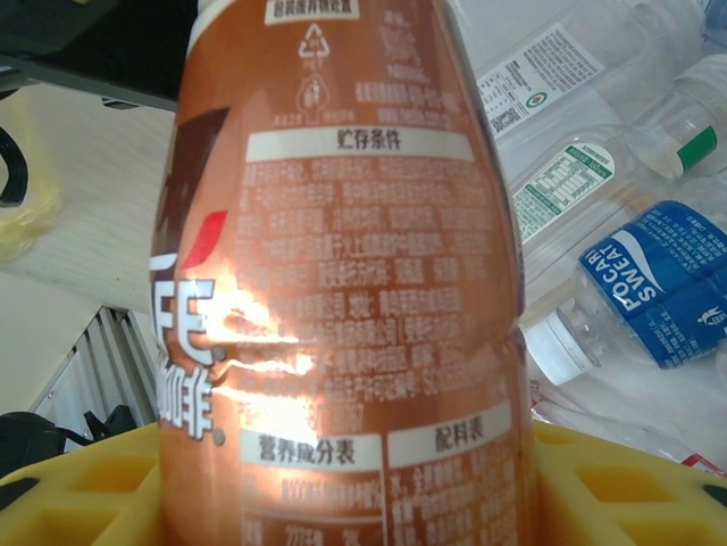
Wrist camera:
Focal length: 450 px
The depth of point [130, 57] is 95 millimeters.
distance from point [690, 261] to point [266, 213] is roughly 182 millimeters
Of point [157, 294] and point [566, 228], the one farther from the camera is point [566, 228].
